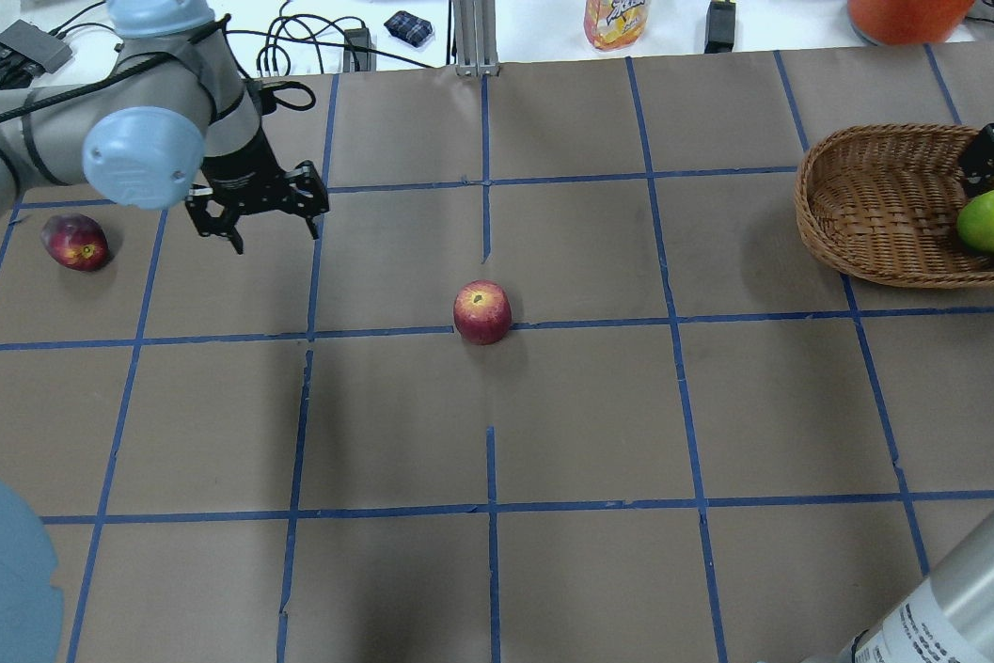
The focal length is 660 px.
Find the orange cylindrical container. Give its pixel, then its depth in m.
(893, 23), 1.102 m
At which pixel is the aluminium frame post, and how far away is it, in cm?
(474, 20), 96.9 cm
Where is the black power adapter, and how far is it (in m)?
(720, 25), 1.157 m
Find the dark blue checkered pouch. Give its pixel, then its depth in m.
(411, 29), 1.209 m
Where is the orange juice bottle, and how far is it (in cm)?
(607, 24), 115.5 cm
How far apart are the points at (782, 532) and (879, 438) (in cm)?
17.6
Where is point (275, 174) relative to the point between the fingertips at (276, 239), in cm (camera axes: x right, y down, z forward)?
3.0, -5.2, -10.7
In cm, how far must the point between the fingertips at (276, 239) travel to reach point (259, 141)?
16.5
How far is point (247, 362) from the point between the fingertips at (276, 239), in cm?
18.8
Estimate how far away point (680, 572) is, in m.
0.74
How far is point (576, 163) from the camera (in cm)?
98.9
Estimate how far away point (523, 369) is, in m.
0.86
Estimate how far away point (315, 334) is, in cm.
90.0
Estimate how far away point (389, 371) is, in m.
0.87
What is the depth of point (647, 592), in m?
0.74
